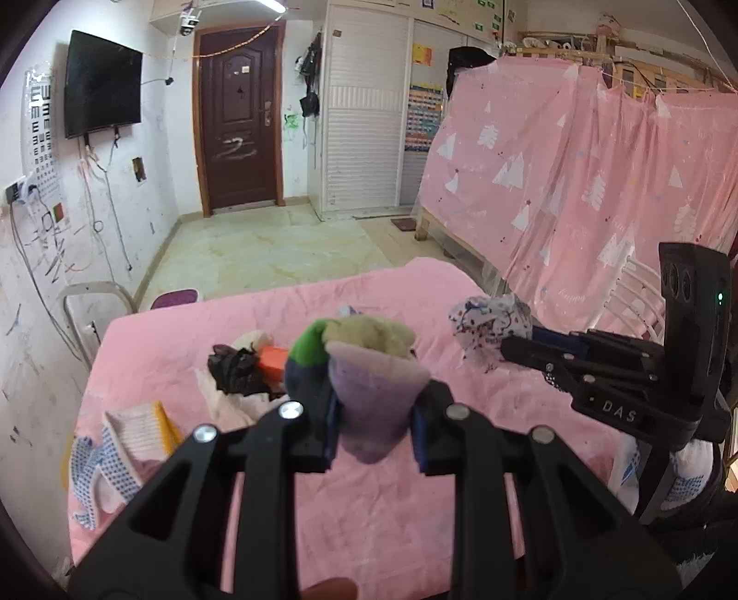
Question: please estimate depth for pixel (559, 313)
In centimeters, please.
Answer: roughly 114.7 cm

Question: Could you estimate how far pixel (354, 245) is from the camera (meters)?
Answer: roughly 2.174 m

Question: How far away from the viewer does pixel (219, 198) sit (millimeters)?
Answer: roughly 2554 mm

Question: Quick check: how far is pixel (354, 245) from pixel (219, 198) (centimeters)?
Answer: roughly 163.4 cm

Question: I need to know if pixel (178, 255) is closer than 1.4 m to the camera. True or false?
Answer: false

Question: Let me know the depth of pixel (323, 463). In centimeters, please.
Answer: roughly 6.6 cm

